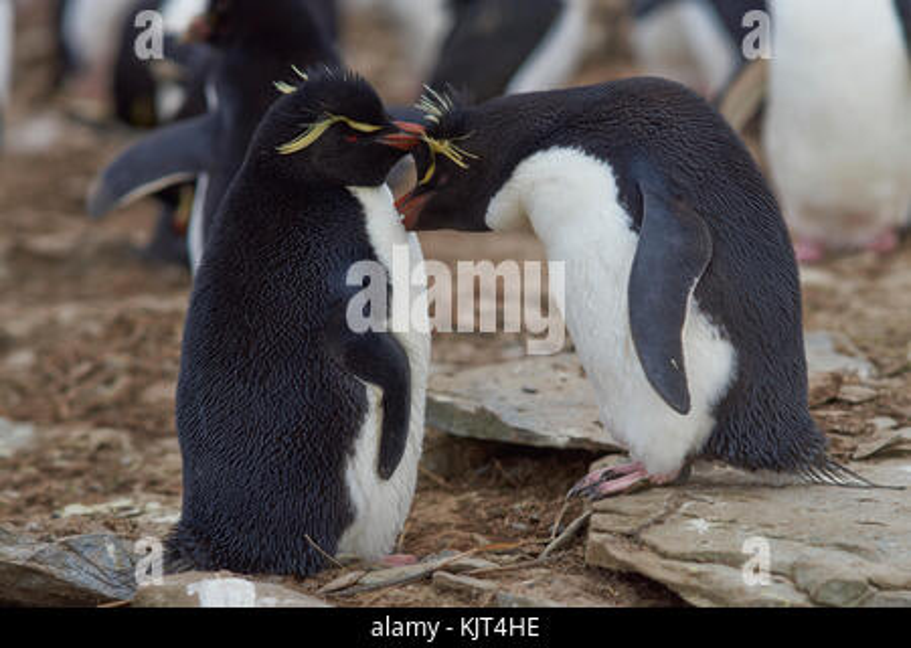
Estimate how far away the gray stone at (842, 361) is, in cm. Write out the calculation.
Edges: (807, 359), (873, 365)
Physical size: about 20.3 cm
Apparent size = sqrt((873 - 807)^2 + (365 - 359)^2) = 66 px
Focal length: about 1400 px
Depth = focal length * physical size / apparent size = 1400 * 20.3 / 66 = 430.6 cm
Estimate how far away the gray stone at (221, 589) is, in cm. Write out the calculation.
Edges: (132, 604), (332, 604)
Physical size: about 40.3 cm
Apparent size = 332 - 132 = 200 px
Depth = focal length * physical size / apparent size = 1400 * 40.3 / 200 = 282.1 cm
